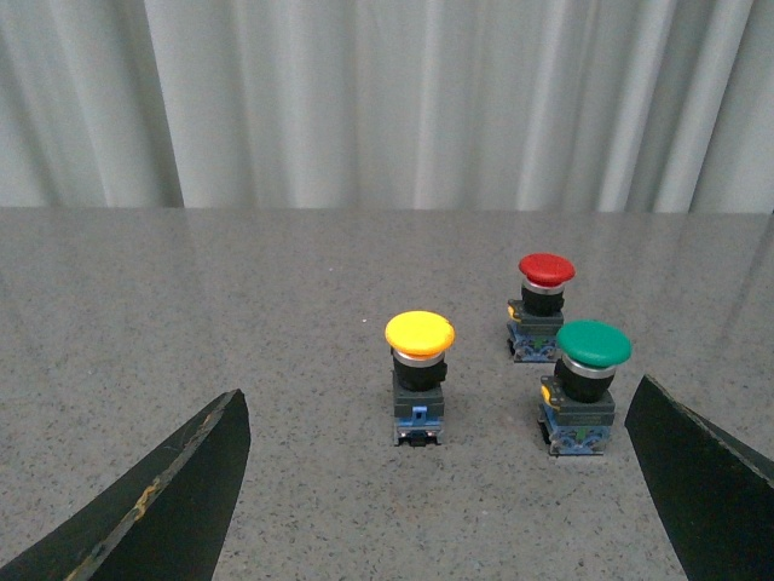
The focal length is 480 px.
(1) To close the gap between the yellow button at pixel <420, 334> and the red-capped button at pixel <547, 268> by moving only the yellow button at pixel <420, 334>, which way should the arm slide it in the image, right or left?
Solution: right
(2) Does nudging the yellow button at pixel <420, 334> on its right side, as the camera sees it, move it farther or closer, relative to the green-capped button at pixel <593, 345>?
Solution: farther
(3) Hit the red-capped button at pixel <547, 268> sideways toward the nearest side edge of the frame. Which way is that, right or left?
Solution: right
